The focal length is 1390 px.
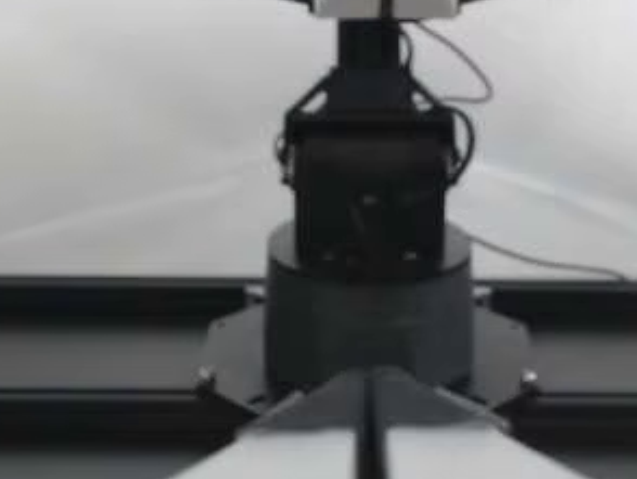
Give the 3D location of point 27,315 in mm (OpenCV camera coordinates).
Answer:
(-194, 51, 930)

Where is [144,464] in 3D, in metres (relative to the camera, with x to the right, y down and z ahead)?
(-0.095, 0.123, 0.751)

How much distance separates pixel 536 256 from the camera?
3.247 ft

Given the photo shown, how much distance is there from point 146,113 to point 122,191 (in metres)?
0.06

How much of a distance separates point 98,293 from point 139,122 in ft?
0.40

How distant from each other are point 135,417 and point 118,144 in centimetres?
24.8

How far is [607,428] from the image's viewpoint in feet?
2.54

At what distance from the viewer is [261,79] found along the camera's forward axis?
37.40 inches

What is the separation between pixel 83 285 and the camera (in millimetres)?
932

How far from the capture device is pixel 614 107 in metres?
0.95

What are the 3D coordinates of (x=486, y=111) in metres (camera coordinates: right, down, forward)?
(0.115, -0.088, 0.953)

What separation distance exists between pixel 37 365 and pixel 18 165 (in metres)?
0.17

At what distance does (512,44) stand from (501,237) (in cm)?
13.9

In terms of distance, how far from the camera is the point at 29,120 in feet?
3.15

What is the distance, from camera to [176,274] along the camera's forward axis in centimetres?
95.5

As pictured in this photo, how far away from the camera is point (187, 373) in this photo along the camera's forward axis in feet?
2.78

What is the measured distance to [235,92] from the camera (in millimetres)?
952
